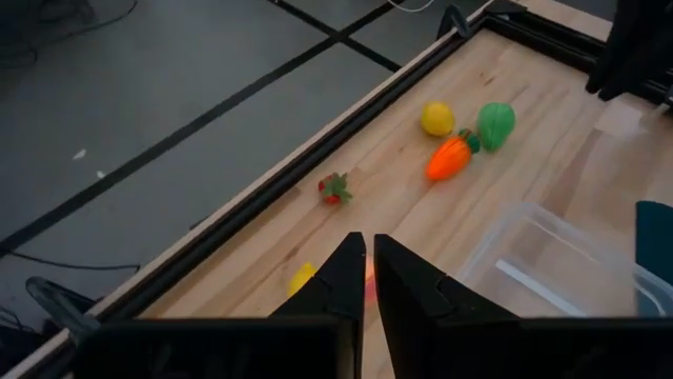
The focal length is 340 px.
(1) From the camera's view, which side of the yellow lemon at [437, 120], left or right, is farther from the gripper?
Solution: right
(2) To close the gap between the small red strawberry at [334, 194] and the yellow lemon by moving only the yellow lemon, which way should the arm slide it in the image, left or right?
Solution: left
